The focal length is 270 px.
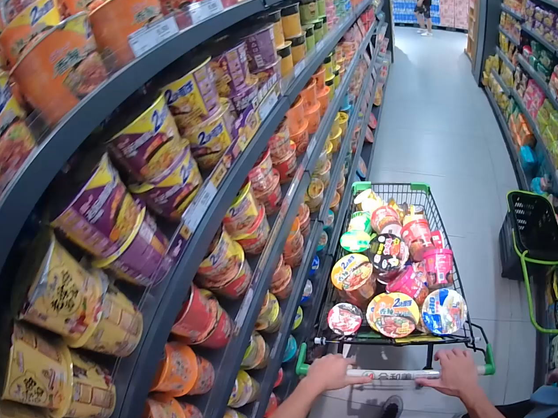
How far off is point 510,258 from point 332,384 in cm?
142.0

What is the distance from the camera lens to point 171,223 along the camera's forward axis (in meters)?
0.523

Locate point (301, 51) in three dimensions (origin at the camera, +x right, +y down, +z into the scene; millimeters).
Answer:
(56, -527, 803)

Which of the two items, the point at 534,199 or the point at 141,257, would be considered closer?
the point at 141,257

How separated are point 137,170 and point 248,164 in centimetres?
25.9

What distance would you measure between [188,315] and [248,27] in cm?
73.2

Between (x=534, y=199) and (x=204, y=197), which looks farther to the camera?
(x=534, y=199)

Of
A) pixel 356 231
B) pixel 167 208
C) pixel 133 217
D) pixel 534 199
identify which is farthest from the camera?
pixel 534 199

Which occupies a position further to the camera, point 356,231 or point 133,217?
point 356,231

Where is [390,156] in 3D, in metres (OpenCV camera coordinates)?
(0.937, -0.457, 2.155)

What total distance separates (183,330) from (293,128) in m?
0.705

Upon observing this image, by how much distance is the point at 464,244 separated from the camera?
5.110 ft

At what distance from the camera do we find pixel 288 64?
2.485 feet

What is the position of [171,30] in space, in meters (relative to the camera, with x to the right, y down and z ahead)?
(-0.183, -0.282, 0.346)

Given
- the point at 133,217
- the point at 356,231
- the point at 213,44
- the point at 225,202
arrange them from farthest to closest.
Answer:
the point at 356,231 > the point at 213,44 > the point at 225,202 > the point at 133,217

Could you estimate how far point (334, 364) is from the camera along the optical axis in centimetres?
55.1

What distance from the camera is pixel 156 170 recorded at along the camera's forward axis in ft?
1.376

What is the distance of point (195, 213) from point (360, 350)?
4.432 feet

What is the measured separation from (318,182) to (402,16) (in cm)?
494.7

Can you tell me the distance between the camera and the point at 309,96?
968 millimetres

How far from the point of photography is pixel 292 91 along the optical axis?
2.456 ft

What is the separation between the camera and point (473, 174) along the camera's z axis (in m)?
1.966

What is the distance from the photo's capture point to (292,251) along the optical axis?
951mm
